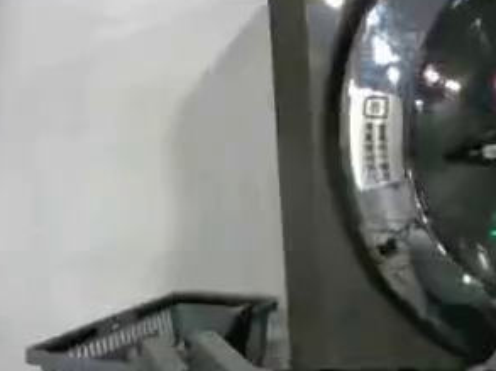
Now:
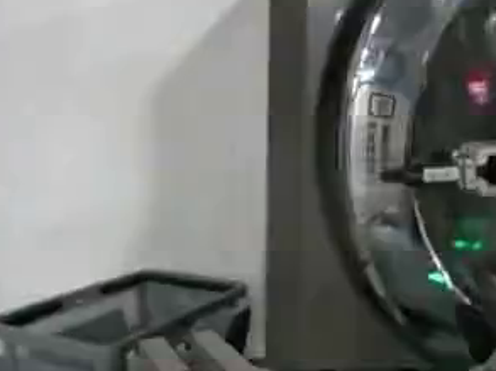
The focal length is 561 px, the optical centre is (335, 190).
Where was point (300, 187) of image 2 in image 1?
[312, 193]
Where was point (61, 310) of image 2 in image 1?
[98, 336]
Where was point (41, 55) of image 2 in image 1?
[64, 91]
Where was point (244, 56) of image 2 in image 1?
[257, 75]
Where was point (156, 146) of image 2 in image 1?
[179, 170]
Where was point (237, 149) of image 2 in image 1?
[257, 167]
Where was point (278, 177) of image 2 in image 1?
[290, 185]
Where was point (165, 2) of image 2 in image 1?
[177, 30]
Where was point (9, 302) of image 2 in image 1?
[51, 333]
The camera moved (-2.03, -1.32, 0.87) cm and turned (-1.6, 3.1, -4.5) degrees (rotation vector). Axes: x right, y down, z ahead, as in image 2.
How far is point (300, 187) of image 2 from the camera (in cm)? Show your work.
Same point in image 1: (312, 193)
Lens distortion: small
Without the rotation = (312, 193) rotated by (1.6, -3.1, 4.5) degrees = (282, 174)
Parallax in x = 282 - 300 = -18 px
Pixels from centre = 282 - 335 = -53 px
Depth = (focal length * move right - pixels from centre * move ahead) / parallax = (561 * (-2.03) - (-53) * 0.87) / (-18) = (-1138.83 - (-46.11)) / (-18) = -1092.72 / (-18) = 60.7 cm
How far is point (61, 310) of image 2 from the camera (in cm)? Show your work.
Same point in image 1: (98, 336)
Lens distortion: small
Without the rotation = (98, 336) rotated by (1.6, -3.1, 4.5) degrees = (53, 302)
Parallax in x = 53 - 61 = -8 px, too small to triangulate
Estimated depth: about 99.4 cm
